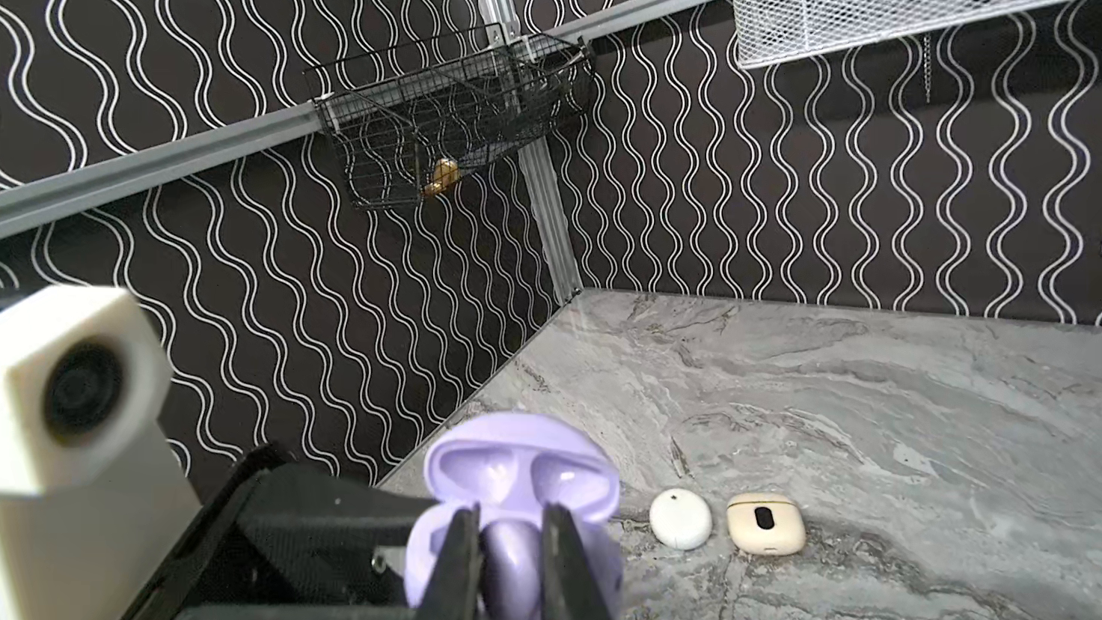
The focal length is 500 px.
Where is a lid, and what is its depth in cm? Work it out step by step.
Location: (513, 461)
Edge pixels: (424, 465), (615, 468)
Span in pixels = sqrt((615 - 424)**2 + (468 - 465)**2) = 191 px
Physical span ~ 4.6 cm
Depth = focal length * physical span / span in pixels = 500 * 4.6 / 191 = 12.0 cm
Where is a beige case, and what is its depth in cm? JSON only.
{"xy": [782, 539], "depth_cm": 37.2}
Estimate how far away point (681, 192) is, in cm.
74.8
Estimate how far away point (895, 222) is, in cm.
59.2
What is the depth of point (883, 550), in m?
0.363
